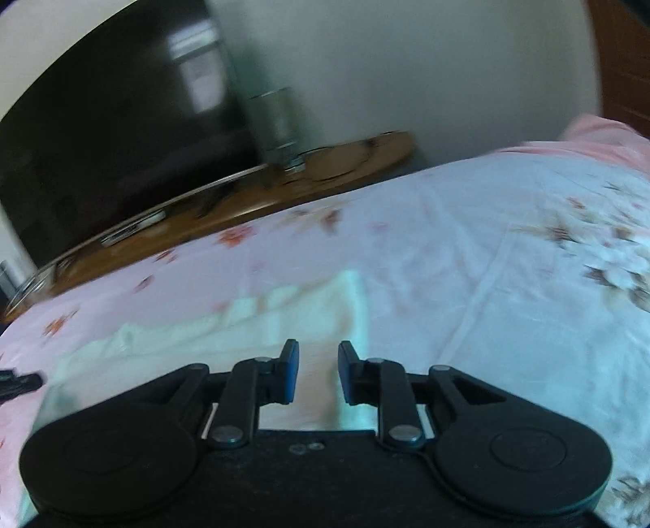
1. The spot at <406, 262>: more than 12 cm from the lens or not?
Yes
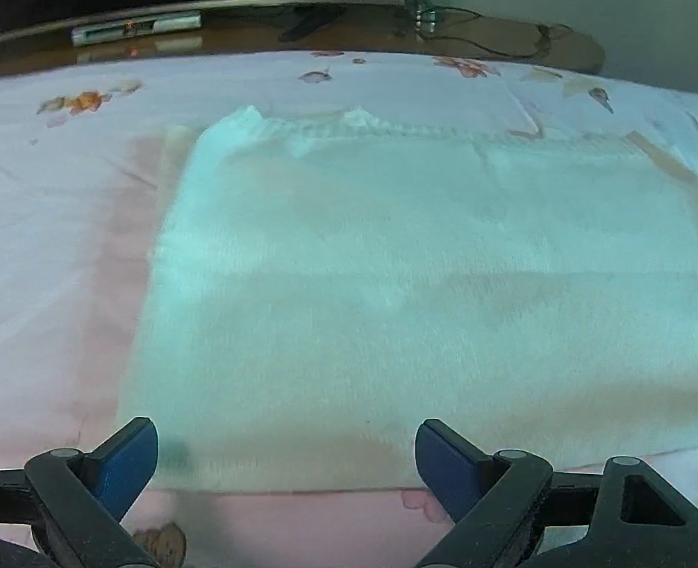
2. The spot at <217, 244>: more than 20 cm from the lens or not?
Yes
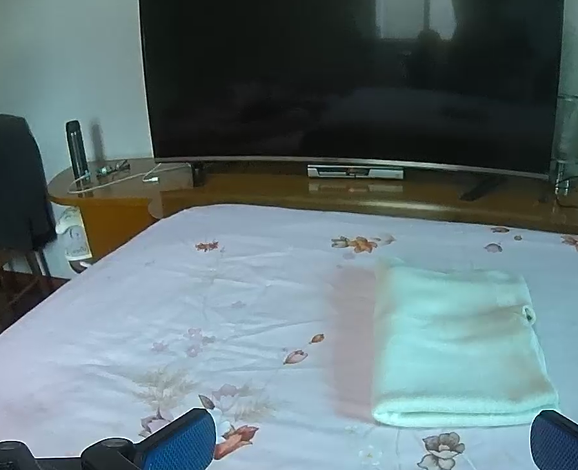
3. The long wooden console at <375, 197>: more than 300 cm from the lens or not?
No
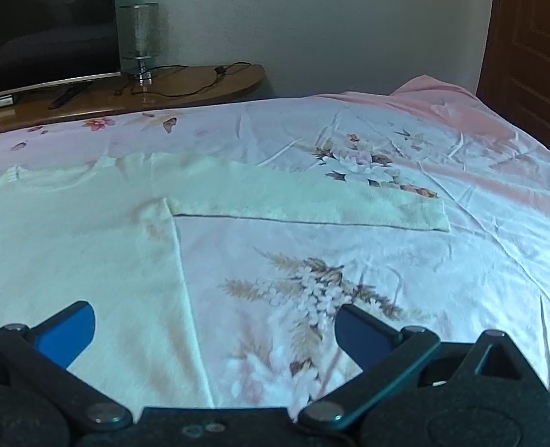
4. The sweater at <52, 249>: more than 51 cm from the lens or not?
No
